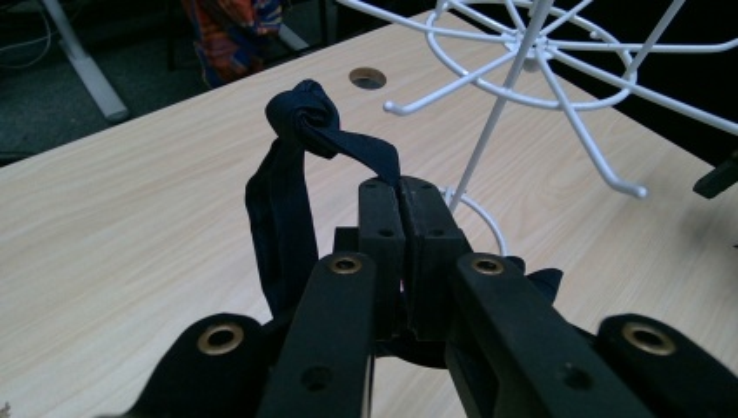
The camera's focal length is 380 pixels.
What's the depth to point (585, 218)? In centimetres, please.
39.8 centimetres

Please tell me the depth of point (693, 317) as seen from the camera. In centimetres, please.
34.2 centimetres

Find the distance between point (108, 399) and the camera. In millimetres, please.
246 millimetres

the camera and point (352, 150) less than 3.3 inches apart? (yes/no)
No

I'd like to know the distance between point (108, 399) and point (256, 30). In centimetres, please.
91.0 centimetres

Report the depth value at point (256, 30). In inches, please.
37.1 inches

